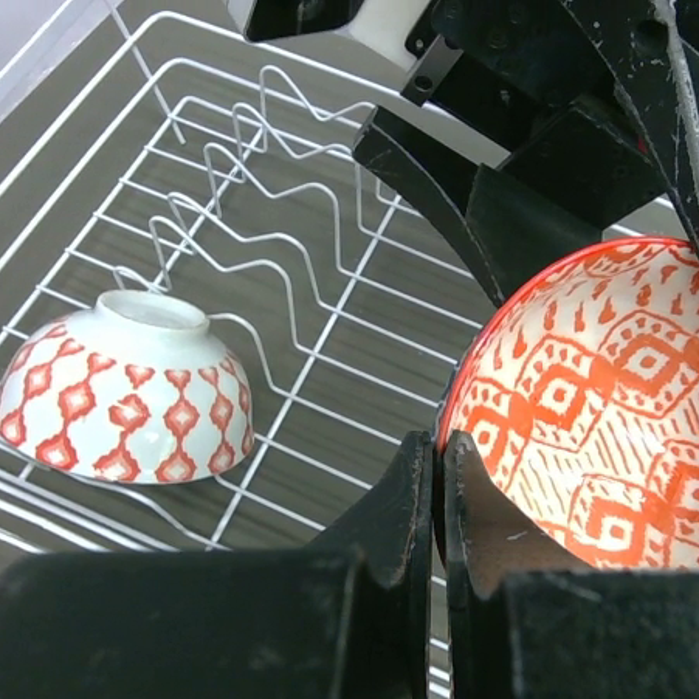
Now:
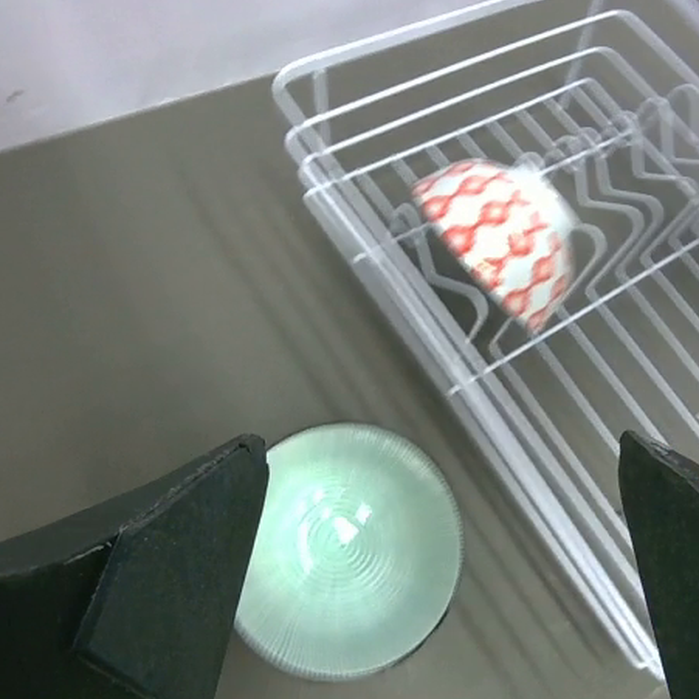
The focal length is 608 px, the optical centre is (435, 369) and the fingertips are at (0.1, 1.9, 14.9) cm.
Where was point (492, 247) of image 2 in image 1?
[97, 441]
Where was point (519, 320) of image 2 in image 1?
[197, 479]
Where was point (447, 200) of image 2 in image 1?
[19, 415]
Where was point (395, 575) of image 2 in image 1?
out of view
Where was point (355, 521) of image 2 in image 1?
out of view
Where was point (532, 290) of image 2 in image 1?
[186, 444]
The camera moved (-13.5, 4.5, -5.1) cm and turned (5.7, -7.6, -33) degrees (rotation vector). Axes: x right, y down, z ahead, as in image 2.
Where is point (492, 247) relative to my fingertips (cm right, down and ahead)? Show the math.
Match in image 1: (97, 441)
Lens distortion: small
Without the rotation = (97, 441) rotated by (-5.7, 7.6, 33) degrees = (190, 330)
Shift in x = 190 - 492 = -302 px
Pixels from centre = 190 - 435 = -245 px
Depth = (focal length × move right - pixels from centre × move ahead) / shift = (608 × (-13.5) - (-245) × (-5.1)) / (-302) = (-8208 - 1249.5) / (-302) = -9457.5 / (-302) = 31.3 cm
Right of the camera = (x - centre x) × depth / focal length = (492 - 435) × 31.3 / 608 = 2.9 cm
Down from the camera = (y - centre y) × depth / focal length = (247 - 369) × 31.3 / 608 = -6.3 cm
From the fingertips = (right, down, depth) - fingertips = (2.9, -6.3, 31.3) - (0.1, 1.9, 14.9) = (2.8, -8.2, 16.4) cm
If I closed now, would that point be between the fingertips? no
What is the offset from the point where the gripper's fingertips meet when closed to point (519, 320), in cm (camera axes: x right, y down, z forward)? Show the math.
Match in image 1: (197, 479)
Lens distortion: small
Without the rotation = (197, 479) rotated by (-5.7, 7.6, 33) degrees = (243, 411)
Shift in x = 243 - 519 = -276 px
Pixels from centre = 243 - 435 = -192 px
Depth = (focal length × move right - pixels from centre × move ahead) / shift = (608 × (-13.5) - (-192) × (-5.1)) / (-276) = (-8208 - 979.2) / (-276) = -9187.2 / (-276) = 33.3 cm
Right of the camera = (x - centre x) × depth / focal length = (519 - 435) × 33.3 / 608 = 4.6 cm
Down from the camera = (y - centre y) × depth / focal length = (320 - 369) × 33.3 / 608 = -2.7 cm
From the fingertips = (right, down, depth) - fingertips = (4.6, -2.7, 33.3) - (0.1, 1.9, 14.9) = (4.5, -4.6, 18.4) cm
If I closed now, would that point be between the fingertips? no
